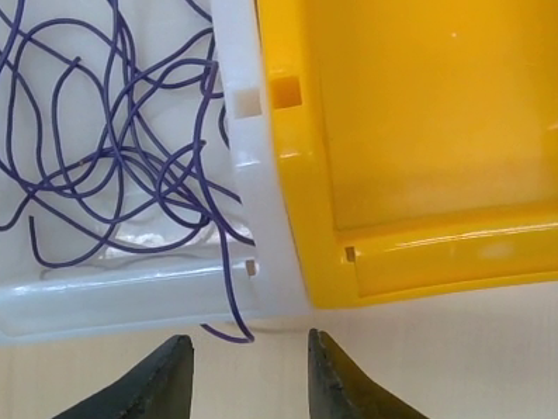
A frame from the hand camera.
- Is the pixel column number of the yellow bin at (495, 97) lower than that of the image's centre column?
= no
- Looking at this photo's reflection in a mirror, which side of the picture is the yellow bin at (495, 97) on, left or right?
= left
